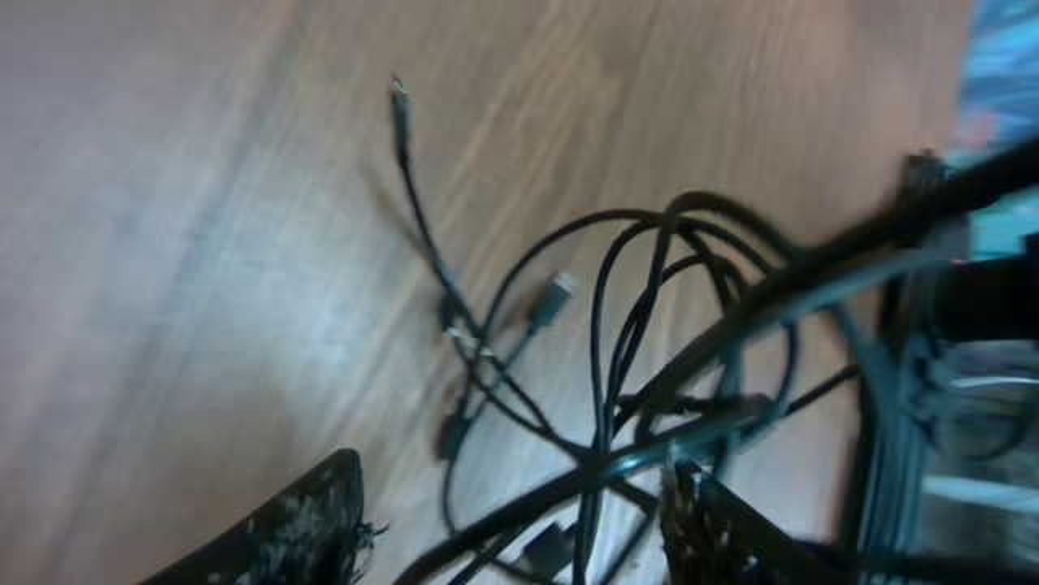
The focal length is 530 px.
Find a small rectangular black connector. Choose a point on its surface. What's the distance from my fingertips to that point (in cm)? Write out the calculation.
Where the fingertips would meet: at (515, 480), depth ~ 9.5 cm
Small rectangular black connector: at (560, 286), depth ~ 31.7 cm
Ahead = object depth - fingertip depth = 31.7 - 9.5 = 22.2 cm
Right of the fingertips ~ 2.5 cm
Down from the fingertips ~ -3.8 cm
Total distance = sqrt(ahead**2 + right**2 + down**2) = sqrt(22.2**2 + 2.5**2 + (-3.8)**2) = 22.7 cm
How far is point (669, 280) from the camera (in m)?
0.357
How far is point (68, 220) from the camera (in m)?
0.224
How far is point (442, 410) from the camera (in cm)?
28.0
